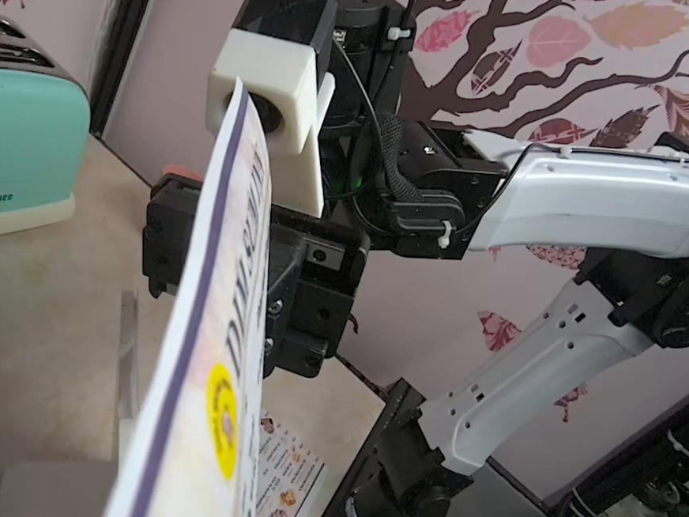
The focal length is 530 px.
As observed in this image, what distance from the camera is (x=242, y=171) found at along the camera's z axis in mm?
114

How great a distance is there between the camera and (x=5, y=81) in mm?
496

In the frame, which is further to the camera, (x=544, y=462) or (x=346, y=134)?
(x=544, y=462)

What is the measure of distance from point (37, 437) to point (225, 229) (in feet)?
1.505

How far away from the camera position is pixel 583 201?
1.245ft

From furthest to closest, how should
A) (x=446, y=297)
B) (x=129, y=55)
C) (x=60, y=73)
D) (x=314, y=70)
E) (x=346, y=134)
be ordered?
(x=129, y=55)
(x=446, y=297)
(x=60, y=73)
(x=346, y=134)
(x=314, y=70)

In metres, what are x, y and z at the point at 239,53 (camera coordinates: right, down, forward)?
(-0.035, -0.061, 0.172)

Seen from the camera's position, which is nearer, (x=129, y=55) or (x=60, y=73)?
(x=60, y=73)

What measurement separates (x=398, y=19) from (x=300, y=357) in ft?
0.535

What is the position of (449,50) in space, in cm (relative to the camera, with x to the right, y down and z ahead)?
(12.8, -25.7, 78.8)

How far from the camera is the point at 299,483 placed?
1.961 ft

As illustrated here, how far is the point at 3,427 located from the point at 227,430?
1.535ft

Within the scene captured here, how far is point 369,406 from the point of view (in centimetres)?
79.9

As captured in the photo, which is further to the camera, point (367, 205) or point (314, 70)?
point (367, 205)

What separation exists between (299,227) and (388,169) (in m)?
0.084

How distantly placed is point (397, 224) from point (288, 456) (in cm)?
40.3

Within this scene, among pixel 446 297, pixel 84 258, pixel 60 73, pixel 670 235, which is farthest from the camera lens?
pixel 446 297

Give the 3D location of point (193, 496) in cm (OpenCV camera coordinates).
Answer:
(-1.8, 2.7, 6.0)

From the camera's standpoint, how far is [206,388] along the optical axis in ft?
0.236

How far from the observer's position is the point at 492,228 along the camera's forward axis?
35.5 centimetres

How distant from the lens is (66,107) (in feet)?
1.885

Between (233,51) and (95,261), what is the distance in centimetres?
58.0

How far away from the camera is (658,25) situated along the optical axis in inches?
28.48
